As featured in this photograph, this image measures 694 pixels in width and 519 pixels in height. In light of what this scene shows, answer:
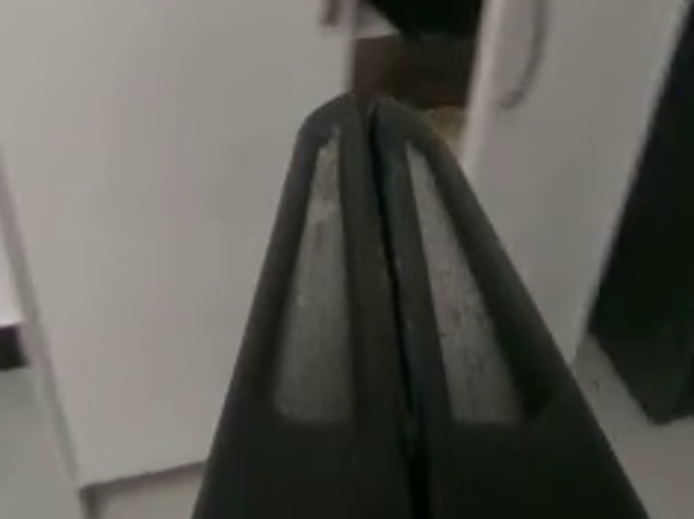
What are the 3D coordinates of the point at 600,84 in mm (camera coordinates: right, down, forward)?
(185, -130, 713)

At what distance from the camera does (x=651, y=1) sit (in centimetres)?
69.1

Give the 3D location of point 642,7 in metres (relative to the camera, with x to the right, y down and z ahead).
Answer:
(0.209, -0.180, 0.688)

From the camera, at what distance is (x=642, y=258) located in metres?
1.08

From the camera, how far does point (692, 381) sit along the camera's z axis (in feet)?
3.60

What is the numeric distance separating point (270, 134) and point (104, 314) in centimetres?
20.0

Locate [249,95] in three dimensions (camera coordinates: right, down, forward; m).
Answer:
(-0.065, -0.110, 0.637)

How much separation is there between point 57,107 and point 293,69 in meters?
0.15

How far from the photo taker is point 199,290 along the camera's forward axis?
0.76 meters

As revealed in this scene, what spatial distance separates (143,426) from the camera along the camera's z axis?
86.2cm

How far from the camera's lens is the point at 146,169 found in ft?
2.13

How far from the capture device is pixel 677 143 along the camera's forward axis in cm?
96.9

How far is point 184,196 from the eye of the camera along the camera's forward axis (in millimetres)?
682

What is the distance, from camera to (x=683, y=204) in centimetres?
98.4

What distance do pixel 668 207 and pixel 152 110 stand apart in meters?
0.60
